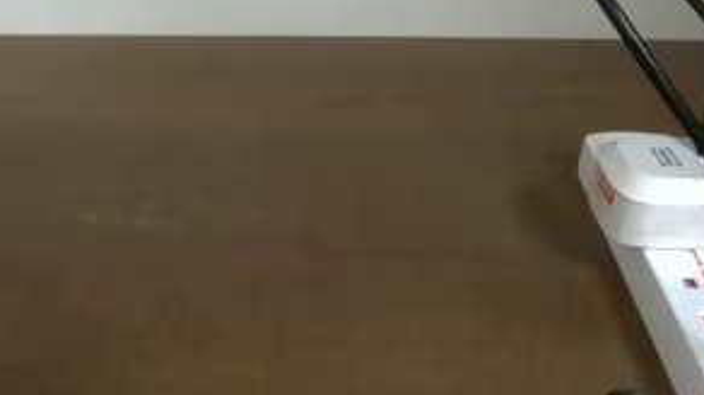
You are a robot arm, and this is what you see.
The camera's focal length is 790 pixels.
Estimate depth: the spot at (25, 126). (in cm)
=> About 48.1 centimeters from the camera.
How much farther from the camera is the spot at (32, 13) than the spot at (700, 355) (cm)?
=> 27.5 centimeters.
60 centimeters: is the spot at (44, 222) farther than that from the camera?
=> no
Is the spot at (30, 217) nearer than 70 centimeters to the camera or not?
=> yes
